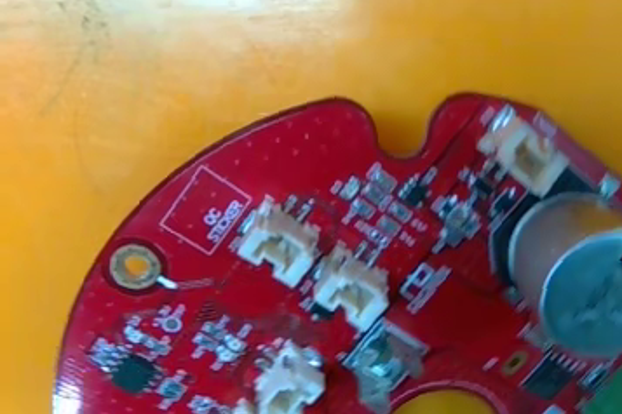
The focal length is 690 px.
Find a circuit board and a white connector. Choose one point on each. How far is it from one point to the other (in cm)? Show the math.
Circuit board: at (192, 313), depth ≈ 9.5 cm
White connector: at (288, 247), depth ≈ 9.1 cm
Offset across the image ≈ 1.7 cm
Depth offset = 9.5 − 9.1 = 0.4 cm
Total distance = √(offset across the image² + depth offset²) = √(1.7² + 0.4²) = 1.7 cm
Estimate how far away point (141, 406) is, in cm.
9.9
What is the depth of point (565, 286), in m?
0.084
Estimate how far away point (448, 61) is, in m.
0.093
